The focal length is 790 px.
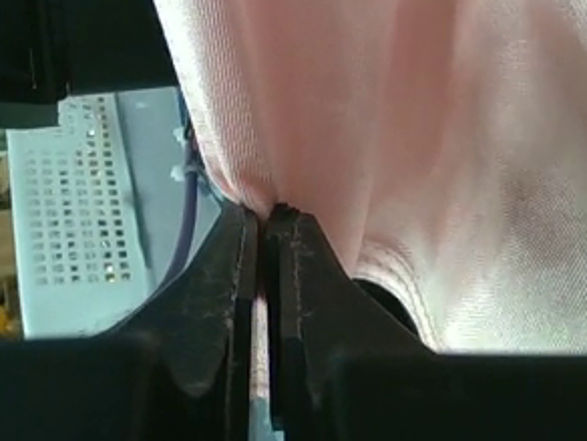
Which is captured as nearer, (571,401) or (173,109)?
(571,401)

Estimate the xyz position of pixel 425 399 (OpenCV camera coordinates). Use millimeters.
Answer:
(6, 8, 36)

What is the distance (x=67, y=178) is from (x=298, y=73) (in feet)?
1.904

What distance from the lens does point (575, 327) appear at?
0.148 m

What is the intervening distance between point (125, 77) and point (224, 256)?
0.230 meters

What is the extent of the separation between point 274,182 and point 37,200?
57.8cm

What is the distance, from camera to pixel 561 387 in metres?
0.034

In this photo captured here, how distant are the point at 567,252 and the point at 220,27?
0.076 m

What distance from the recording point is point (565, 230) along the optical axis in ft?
0.485

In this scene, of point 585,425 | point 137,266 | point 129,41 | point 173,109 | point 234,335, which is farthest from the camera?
point 137,266

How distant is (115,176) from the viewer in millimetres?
721

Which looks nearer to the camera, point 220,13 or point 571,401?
point 571,401

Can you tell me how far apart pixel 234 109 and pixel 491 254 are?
0.065 meters

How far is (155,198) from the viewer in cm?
66.3

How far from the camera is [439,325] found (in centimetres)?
18.8

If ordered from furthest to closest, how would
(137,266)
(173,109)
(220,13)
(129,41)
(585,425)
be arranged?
1. (137,266)
2. (173,109)
3. (129,41)
4. (220,13)
5. (585,425)

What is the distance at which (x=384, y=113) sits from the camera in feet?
0.577

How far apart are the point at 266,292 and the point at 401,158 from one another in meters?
0.066

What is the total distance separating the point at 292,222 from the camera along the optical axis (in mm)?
135

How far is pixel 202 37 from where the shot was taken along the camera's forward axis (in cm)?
13.9

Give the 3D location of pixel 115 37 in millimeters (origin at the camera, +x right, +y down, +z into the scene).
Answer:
(-73, -75, 317)

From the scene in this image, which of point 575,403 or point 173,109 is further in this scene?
point 173,109

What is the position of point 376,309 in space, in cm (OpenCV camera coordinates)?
(1.0, 1.0, 9.6)
